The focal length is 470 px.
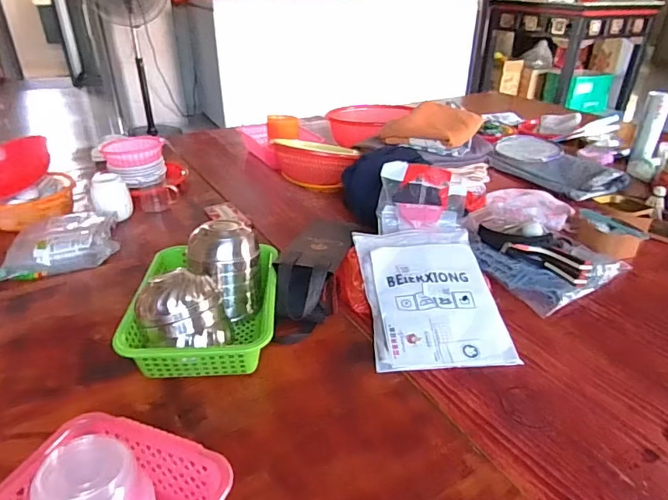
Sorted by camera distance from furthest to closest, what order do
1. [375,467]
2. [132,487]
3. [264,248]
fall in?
[264,248] → [375,467] → [132,487]

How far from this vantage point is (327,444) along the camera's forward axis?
1.970 ft

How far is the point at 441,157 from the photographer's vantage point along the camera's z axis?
122.3 centimetres

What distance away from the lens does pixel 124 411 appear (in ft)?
2.15

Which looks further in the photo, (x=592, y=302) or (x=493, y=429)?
(x=592, y=302)

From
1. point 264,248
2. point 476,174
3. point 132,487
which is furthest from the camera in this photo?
point 476,174

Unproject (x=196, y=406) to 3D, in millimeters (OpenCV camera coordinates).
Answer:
(-191, 217, 656)

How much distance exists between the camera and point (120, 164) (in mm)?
1310

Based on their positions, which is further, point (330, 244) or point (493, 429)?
point (330, 244)

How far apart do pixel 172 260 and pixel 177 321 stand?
0.19 m

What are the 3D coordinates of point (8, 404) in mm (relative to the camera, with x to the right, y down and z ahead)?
(-455, 216, 661)

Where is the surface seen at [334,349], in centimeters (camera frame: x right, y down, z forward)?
(0.0, 15.9, 75.0)

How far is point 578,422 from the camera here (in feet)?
2.12

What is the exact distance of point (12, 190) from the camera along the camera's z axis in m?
1.13

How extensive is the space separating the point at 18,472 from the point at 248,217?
2.497ft

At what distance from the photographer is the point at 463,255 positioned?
880 millimetres

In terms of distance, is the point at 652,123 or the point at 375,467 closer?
the point at 375,467

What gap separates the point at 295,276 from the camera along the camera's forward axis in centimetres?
78.4

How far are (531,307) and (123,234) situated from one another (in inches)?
35.29

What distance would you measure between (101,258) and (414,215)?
2.152 ft

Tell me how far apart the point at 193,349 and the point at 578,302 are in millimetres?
705

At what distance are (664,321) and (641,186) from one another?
68.3 centimetres

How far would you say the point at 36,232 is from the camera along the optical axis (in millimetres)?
1001
